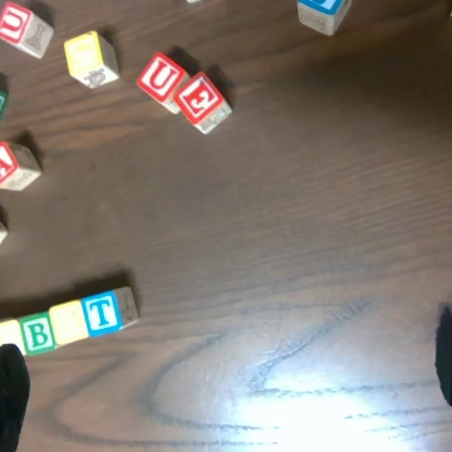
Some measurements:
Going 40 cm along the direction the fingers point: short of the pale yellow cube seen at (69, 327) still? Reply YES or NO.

NO

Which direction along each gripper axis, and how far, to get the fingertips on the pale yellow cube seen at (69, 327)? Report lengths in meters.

left 0.121 m, down 0.133 m, forward 0.182 m

